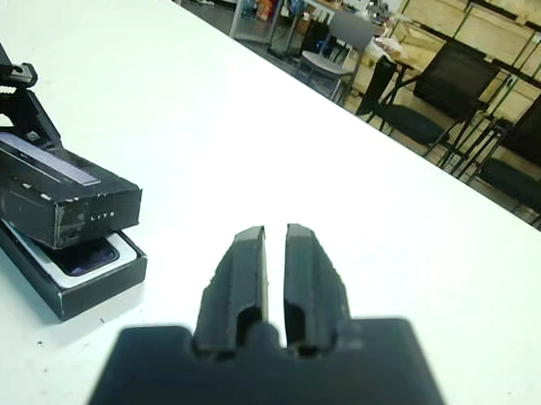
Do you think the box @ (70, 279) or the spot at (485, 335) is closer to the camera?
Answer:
The box @ (70, 279).
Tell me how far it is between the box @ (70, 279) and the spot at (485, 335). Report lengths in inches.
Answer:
~12 in.
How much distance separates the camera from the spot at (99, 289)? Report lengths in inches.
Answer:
~7 in.
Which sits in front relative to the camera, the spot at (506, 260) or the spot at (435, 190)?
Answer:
The spot at (506, 260).
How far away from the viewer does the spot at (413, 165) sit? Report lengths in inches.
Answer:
~21 in.
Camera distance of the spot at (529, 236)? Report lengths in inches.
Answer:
~19 in.
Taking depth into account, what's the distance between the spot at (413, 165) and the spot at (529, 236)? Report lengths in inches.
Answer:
~8 in.
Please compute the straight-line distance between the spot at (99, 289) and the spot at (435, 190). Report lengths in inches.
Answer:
~18 in.
